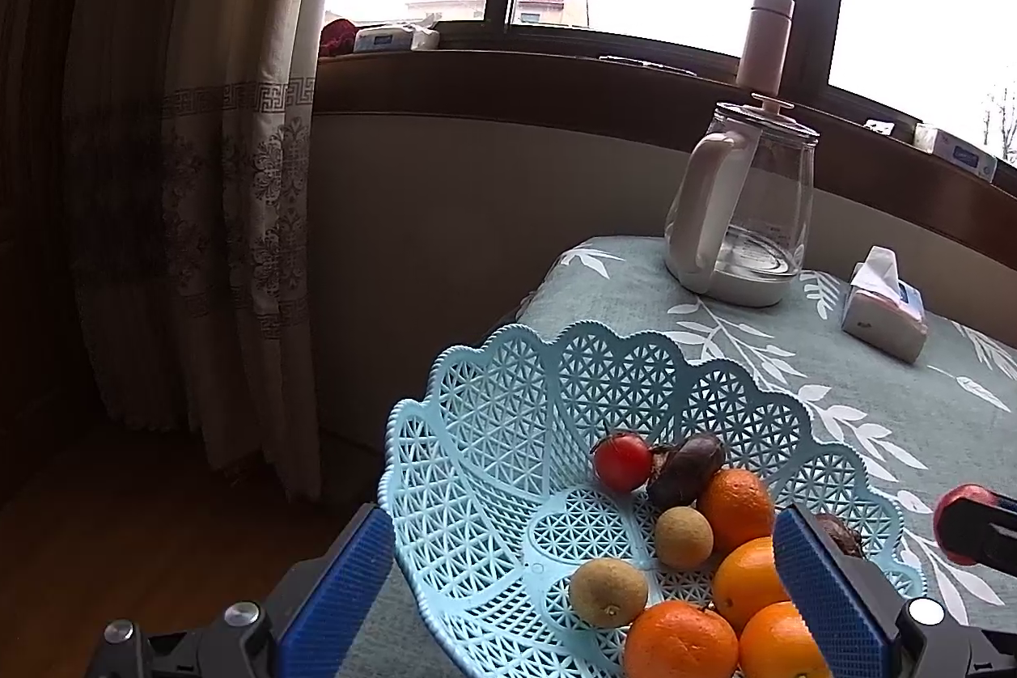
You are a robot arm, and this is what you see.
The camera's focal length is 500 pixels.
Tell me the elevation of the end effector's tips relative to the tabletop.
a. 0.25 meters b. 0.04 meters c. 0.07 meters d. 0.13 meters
c
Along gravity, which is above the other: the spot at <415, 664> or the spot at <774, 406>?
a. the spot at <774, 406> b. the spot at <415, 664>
a
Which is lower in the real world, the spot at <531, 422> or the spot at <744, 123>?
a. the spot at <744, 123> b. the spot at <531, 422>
b
